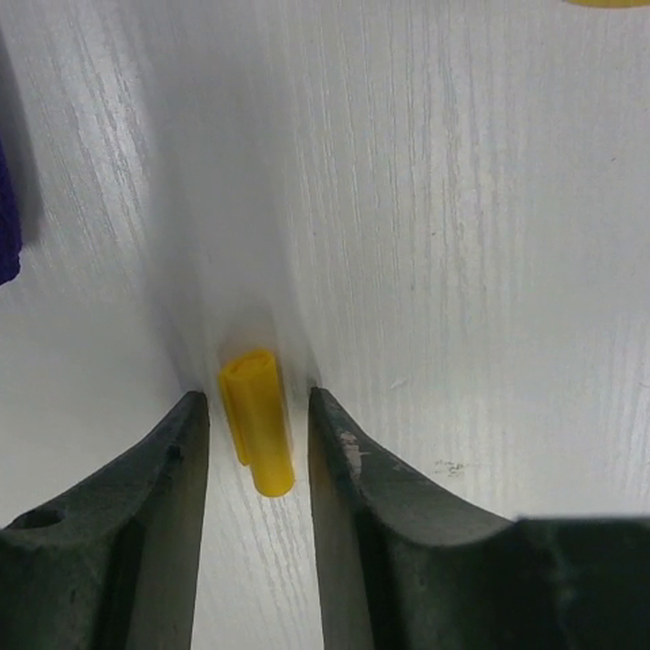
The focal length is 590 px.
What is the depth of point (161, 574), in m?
0.080
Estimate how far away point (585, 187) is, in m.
0.121
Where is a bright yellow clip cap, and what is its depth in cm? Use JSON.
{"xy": [248, 375], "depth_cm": 13.8}
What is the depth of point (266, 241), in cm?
12.7
